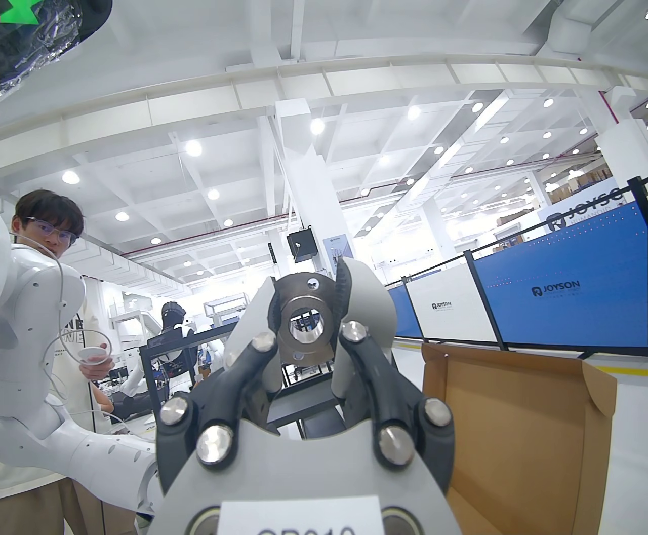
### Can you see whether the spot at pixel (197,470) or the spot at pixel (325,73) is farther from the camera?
The spot at pixel (325,73) sits farther back.

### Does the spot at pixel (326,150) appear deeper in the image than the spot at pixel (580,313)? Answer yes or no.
yes

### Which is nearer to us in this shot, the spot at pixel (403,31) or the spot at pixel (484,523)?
The spot at pixel (484,523) is closest.

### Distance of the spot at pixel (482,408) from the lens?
I'd say 0.40 m.

